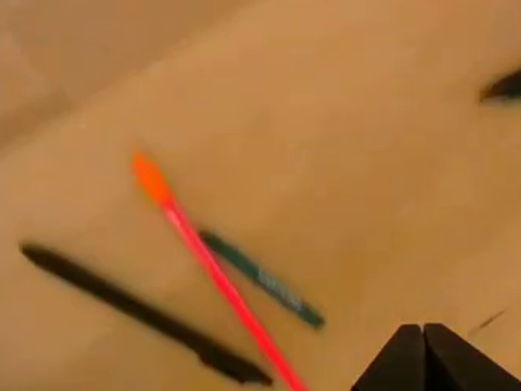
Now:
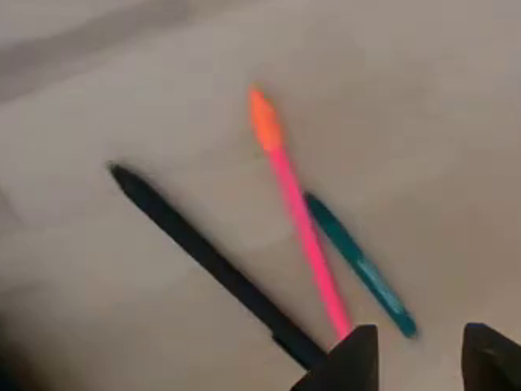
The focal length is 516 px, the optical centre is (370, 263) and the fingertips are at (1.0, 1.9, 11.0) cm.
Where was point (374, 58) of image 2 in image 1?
[228, 109]
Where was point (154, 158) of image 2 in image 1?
[57, 231]
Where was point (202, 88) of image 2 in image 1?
[90, 162]
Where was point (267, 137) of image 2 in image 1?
[155, 190]
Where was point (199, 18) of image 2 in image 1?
[76, 106]
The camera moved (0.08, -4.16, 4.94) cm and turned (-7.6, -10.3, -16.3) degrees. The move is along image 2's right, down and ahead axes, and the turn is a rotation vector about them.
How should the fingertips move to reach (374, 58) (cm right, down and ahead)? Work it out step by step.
Match in image 1: (228, 109)
Lens distortion: small
Corrected for the turn = (228, 109) rotated by (7.6, 10.3, 16.3) degrees = (378, 15)
Parallax in y = 15 - 58 = -43 px
Pixels from centre = 15 - 263 = -248 px
Depth = (focal length * move down - pixels from centre * move ahead) / parallax = (516 * (-4.16) - (-248) * 4.94) / (-43) = (-2146.56 - (-1225.12)) / (-43) = -921.44 / (-43) = 21.4 cm
Right of the camera = (x - centre x) * depth / focal length = (374 - 370) * 21.4 / 516 = 0.2 cm
Down from the camera = (y - centre y) * depth / focal length = (58 - 263) * 21.4 / 516 = -8.5 cm
Offset = (right, down, depth) - fingertips = (0.2, -8.5, 21.4) - (1.0, 1.9, 11.0) = (-0.8, -10.4, 10.4) cm
Between the fingers? no
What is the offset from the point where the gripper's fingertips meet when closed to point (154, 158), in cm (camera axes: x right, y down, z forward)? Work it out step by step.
Match in image 1: (57, 231)
Lens distortion: small
Corrected for the turn = (57, 231) rotated by (7.6, 10.3, 16.3) degrees = (194, 98)
Parallax in y = 98 - 158 = -60 px
Pixels from centre = 98 - 263 = -165 px
Depth = (focal length * move down - pixels from centre * move ahead) / parallax = (516 * (-4.16) - (-165) * 4.94) / (-60) = (-2146.56 - (-815.1)) / (-60) = -1331.46 / (-60) = 22.2 cm
Right of the camera = (x - centre x) * depth / focal length = (154 - 370) * 22.2 / 516 = -9.3 cm
Down from the camera = (y - centre y) * depth / focal length = (158 - 263) * 22.2 / 516 = -4.5 cm
Offset = (right, down, depth) - fingertips = (-9.3, -4.5, 22.2) - (1.0, 1.9, 11.0) = (-10.3, -6.4, 11.2) cm
Between the fingers? no
